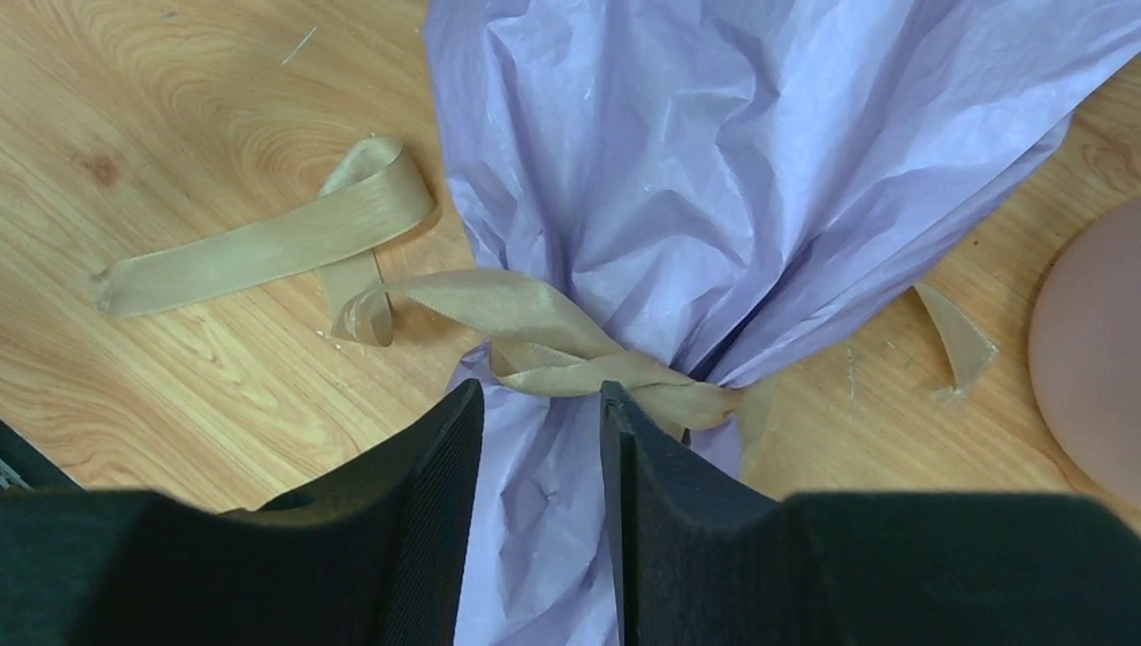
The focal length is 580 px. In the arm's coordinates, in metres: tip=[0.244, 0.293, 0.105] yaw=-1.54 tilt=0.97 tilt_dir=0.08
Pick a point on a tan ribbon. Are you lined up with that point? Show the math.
Tan ribbon: at (556, 355)
Spot straight below the gripper: (549, 393)
Offset right in the image ≈ 0.002 m
Offset up in the image ≈ 0.011 m
Image right, in the arm's axes = (cos(yaw), sin(yaw)) = (cos(-1.54), sin(-1.54)) = (0.031, -1.000)
Image up, in the arm's axes = (-sin(yaw), cos(yaw)) = (1.000, 0.031)
Move = offset right × image right + offset up × image up = 0.002 × (0.031, -1.000) + 0.011 × (1.000, 0.031) = (0.011, -0.002) m
Goal = tip + move = (0.244, 0.293) + (0.011, -0.002) = (0.255, 0.291) m
Length of the move = √(0.011² + (-0.002)²) = 0.011 m
Lined up (within 0.02 m)? 0.011 < 0.02, so yes
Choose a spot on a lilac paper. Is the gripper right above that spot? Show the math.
Lilac paper: at (715, 154)
Spot straight below the gripper: (549, 393)
Offset right in the image ≈ 0.049 m
Offset up in the image ≈ 0.069 m
Image right, in the arm's axes = (cos(yaw), sin(yaw)) = (cos(-1.54), sin(-1.54)) = (0.031, -1.000)
Image up, in the arm's axes = (-sin(yaw), cos(yaw)) = (1.000, 0.031)
Move = offset right × image right + offset up × image up = 0.049 × (0.031, -1.000) + 0.069 × (1.000, 0.031) = (0.071, -0.047) m
Goal = tip + move = (0.244, 0.293) + (0.071, -0.047) = (0.315, 0.246) m
Length of the move = √(0.071² + (-0.047)²) = 0.085 m
Lined up (within 0.02 m)? 0.085 ≥ 0.02, so no
